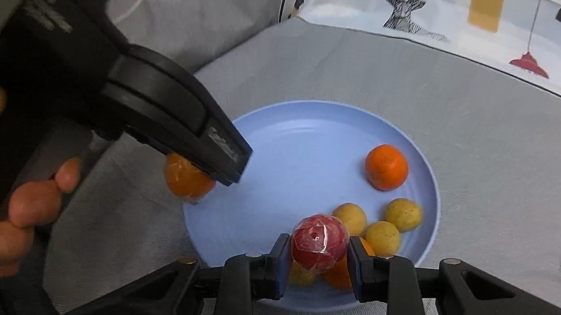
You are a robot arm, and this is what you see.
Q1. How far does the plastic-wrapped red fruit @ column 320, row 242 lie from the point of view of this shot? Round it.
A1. 13 centimetres

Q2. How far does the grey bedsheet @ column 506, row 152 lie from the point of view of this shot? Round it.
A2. 29 centimetres

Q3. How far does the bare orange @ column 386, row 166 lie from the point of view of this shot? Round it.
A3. 23 centimetres

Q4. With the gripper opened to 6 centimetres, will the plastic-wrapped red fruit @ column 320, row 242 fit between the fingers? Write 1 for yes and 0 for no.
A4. 1

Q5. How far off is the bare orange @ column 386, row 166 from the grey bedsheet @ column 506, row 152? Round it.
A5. 17 centimetres

